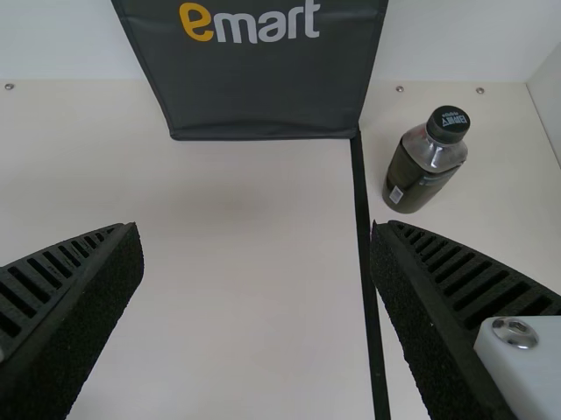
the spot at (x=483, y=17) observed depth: 50.4 centimetres
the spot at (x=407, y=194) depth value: 44.4 centimetres
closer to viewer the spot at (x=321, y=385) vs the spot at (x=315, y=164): the spot at (x=321, y=385)
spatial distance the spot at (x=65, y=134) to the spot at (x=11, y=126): 9.7 centimetres
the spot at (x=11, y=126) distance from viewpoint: 56.7 centimetres
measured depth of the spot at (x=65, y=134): 55.9 centimetres
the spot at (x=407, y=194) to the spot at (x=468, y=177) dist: 14.6 centimetres
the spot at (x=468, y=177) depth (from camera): 51.9 centimetres
